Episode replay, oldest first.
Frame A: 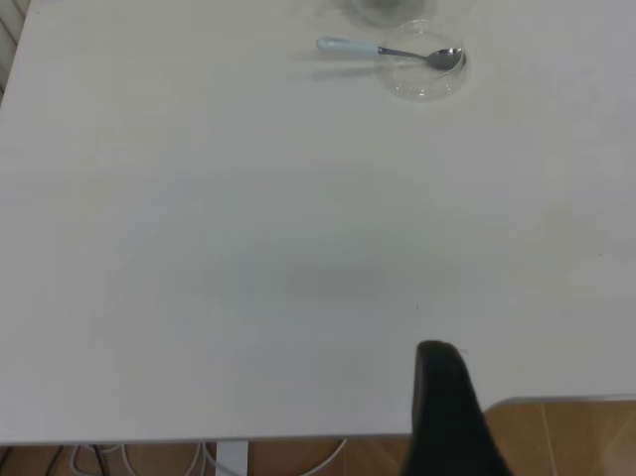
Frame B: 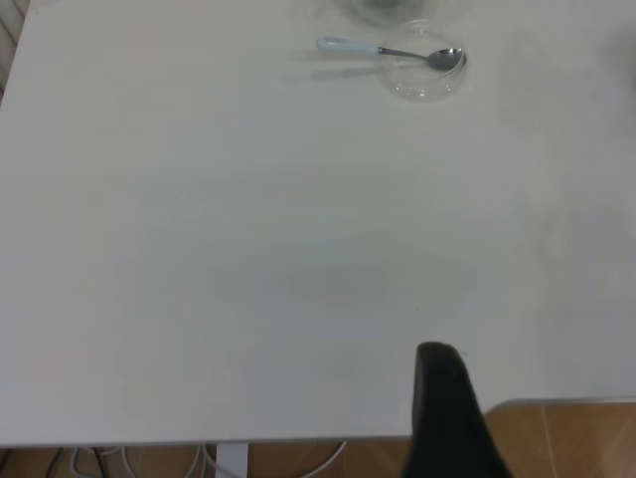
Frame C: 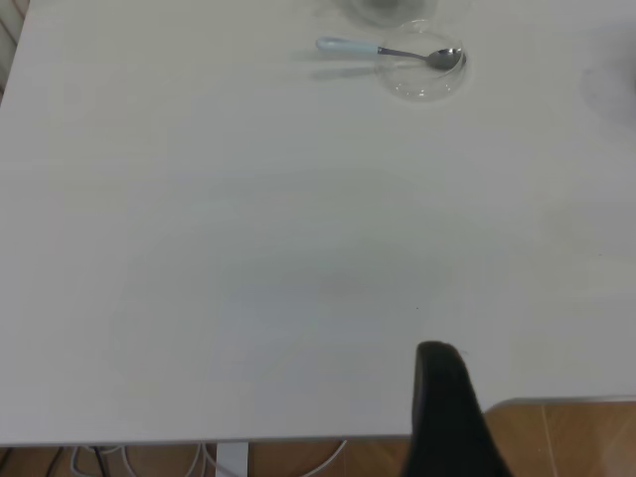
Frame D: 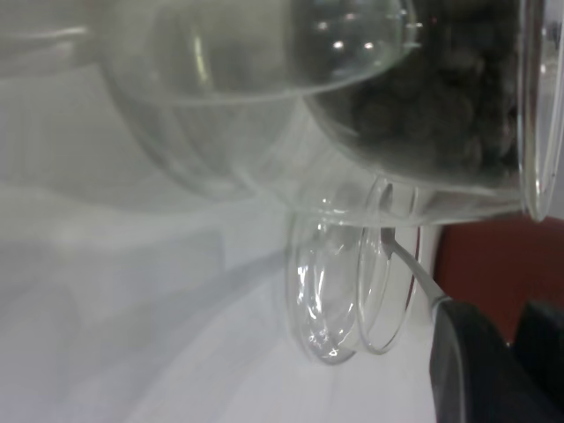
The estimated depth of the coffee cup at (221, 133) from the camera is 15 centimetres.
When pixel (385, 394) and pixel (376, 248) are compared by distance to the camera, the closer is pixel (376, 248).
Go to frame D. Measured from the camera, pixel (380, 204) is 26 centimetres away.
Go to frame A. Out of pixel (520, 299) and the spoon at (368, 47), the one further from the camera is the spoon at (368, 47).
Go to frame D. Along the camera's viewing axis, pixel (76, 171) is 11 centimetres out.
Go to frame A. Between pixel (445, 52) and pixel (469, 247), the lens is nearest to pixel (469, 247).
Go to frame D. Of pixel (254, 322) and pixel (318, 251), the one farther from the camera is pixel (318, 251).
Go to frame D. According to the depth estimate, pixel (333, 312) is 23 centimetres from the camera.
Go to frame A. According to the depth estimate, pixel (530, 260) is 49 centimetres from the camera.
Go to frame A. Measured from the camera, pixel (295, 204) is 52 centimetres away.
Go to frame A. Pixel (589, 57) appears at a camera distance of 58 centimetres.
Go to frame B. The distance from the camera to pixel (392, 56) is 59 centimetres.
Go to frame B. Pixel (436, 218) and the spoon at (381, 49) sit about 19 centimetres from each other.
